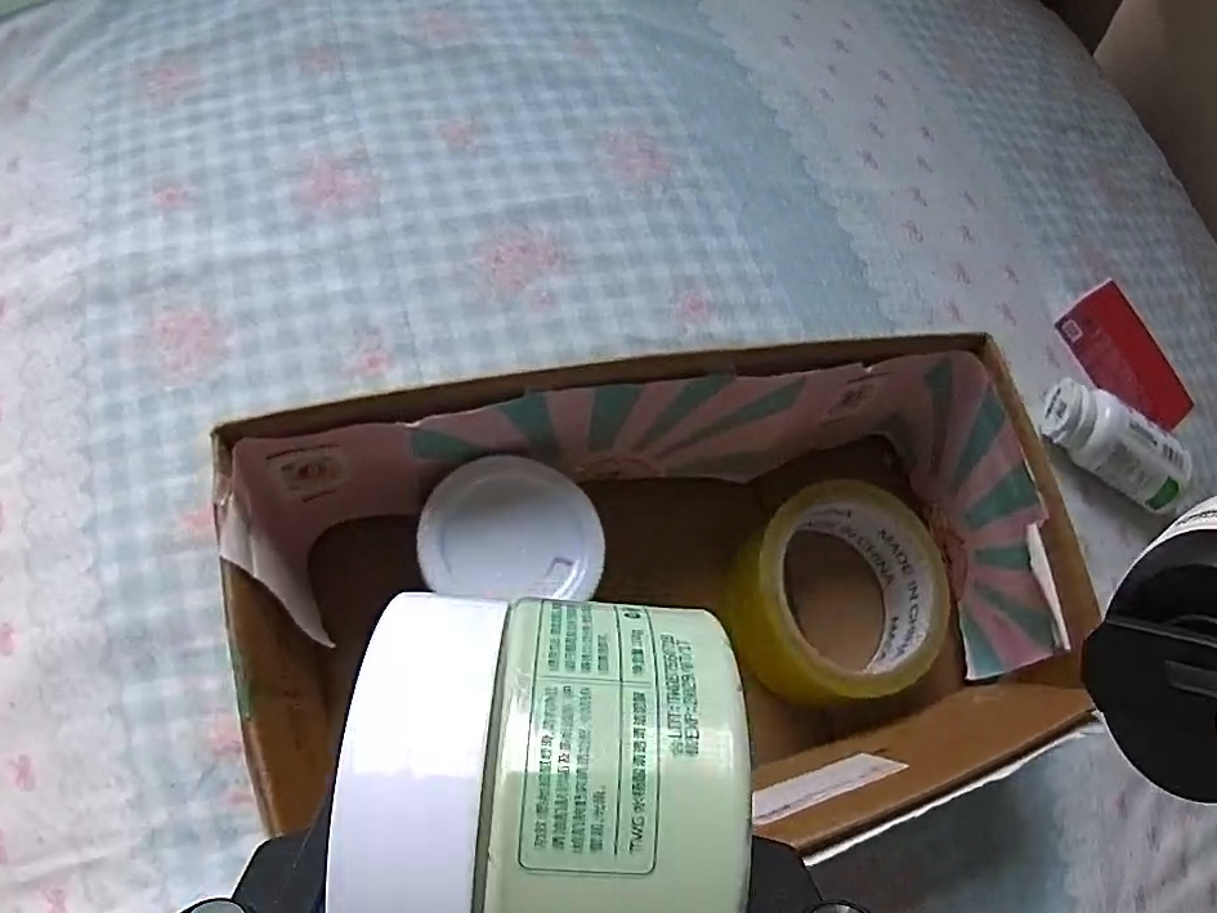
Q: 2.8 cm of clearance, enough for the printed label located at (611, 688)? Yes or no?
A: yes
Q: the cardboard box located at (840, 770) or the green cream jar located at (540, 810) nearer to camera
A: The green cream jar, it seems.
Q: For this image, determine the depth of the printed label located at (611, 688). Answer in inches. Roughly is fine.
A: The depth is 3 in.
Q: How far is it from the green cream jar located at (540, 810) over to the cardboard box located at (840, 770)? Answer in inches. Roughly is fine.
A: Close to 9 in.
